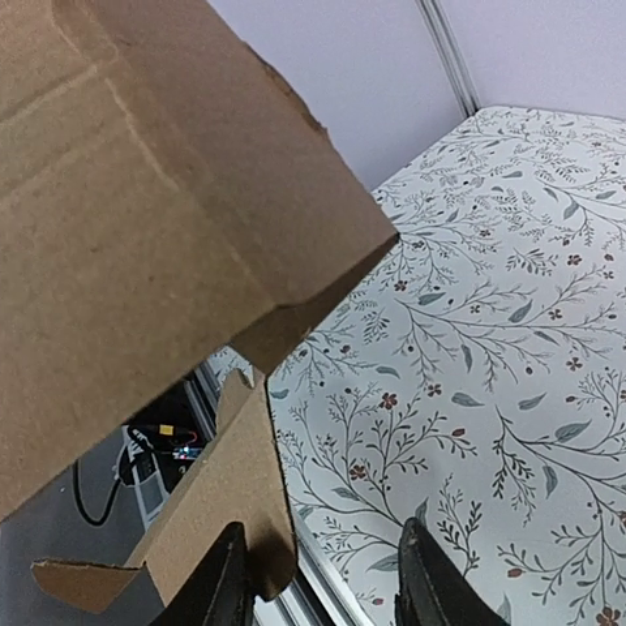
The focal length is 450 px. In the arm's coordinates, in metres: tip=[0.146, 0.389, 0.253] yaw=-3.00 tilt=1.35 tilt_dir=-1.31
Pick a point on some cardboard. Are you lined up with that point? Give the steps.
Cardboard: at (127, 202)
Going straight down, the gripper lands at: (321, 539)
Gap right in the picture ≈ 0.014 m (measured parallel to the ground, though from here the point appears left of the landing spot)
Gap up in the picture ≈ 0.014 m
Picture right, in the arm's axes = (cos(yaw), sin(yaw)) = (cos(-3.00), sin(-3.00)) = (-0.990, -0.141)
Picture up, in the arm's axes = (-sin(yaw), cos(yaw)) = (0.141, -0.990)
Move = gap right * picture right + gap up * picture up = 0.014 * (-0.990, -0.141) + 0.014 * (0.141, -0.990) = (-0.012, -0.016) m
New position = tip + move = (0.146, 0.389) + (-0.012, -0.016) = (0.134, 0.373) m
Length of the move = sqrt((-0.012)^2 + (-0.016)^2) = 0.02000 m
Lined up (within 0.02 m)? 0.02000 >= 0.02, so no
